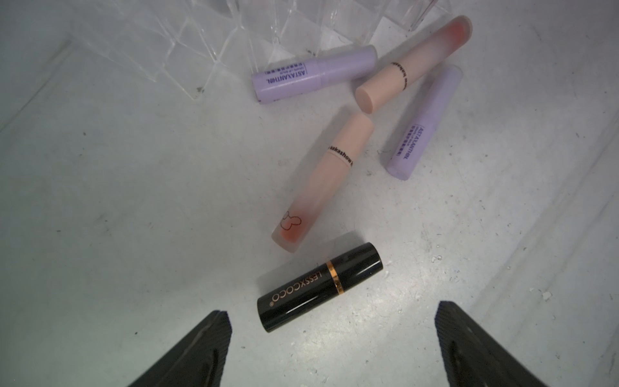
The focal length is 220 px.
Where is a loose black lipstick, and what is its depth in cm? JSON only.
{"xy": [319, 286], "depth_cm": 12.7}
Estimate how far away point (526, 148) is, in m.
0.170
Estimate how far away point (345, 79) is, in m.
0.143
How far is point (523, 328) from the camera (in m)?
0.171
